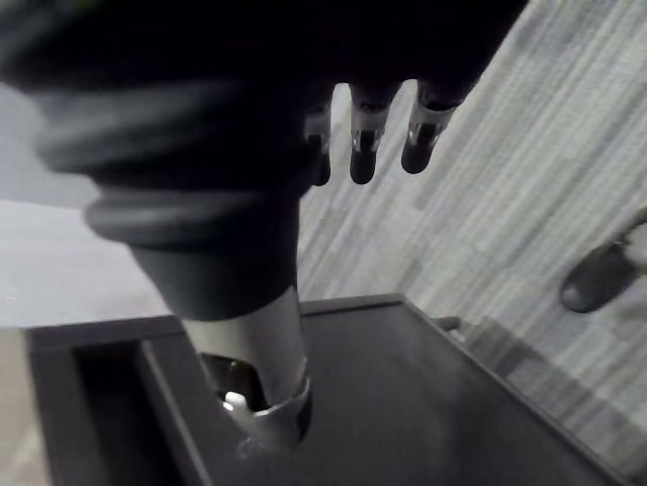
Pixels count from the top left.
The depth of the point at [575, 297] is 51.2 cm.
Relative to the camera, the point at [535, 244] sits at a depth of 57.2 cm.
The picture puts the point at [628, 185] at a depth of 49.1 cm.
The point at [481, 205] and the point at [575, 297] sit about 23.6 cm from each other.
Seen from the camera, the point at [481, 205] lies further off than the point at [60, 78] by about 60.2 cm.
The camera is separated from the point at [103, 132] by 4.3 cm.
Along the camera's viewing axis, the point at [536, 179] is 58.0 cm out.
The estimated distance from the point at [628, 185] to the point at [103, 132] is 71.2 cm.
